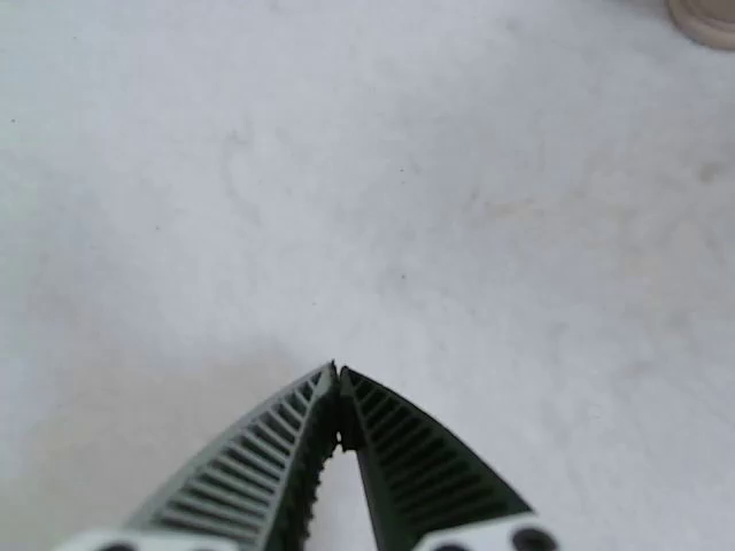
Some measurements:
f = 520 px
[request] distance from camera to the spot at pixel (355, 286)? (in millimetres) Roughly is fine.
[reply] 158
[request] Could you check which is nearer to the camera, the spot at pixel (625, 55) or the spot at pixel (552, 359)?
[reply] spot at pixel (552, 359)
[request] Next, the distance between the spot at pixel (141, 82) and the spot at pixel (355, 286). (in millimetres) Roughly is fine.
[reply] 109
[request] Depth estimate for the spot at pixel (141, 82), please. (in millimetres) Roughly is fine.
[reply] 185
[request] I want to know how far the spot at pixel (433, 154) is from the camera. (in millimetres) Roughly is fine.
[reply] 168
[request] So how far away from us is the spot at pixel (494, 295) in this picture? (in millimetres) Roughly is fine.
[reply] 153
